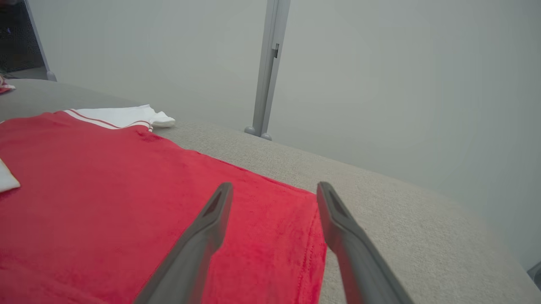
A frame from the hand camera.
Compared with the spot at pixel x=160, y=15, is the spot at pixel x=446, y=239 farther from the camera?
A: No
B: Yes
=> A
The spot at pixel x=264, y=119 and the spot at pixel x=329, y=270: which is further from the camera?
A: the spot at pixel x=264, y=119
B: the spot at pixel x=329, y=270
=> A
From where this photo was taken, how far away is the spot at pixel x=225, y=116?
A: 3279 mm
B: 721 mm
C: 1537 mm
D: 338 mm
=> B
